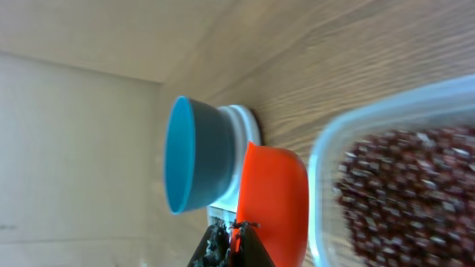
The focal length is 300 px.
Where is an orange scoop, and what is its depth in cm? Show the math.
Pixel: (272, 203)
Edge pixels: (238, 206), (307, 214)
Size in the image = √((307 − 238)² + (214 − 206)²) = 69 px
Actual size ≈ 3.0 cm
Depth = focal length × actual size / size in the image = 300 × 3.0 / 69 = 13.0 cm
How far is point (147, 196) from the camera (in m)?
1.156
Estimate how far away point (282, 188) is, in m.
0.122
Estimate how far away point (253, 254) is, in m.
0.072
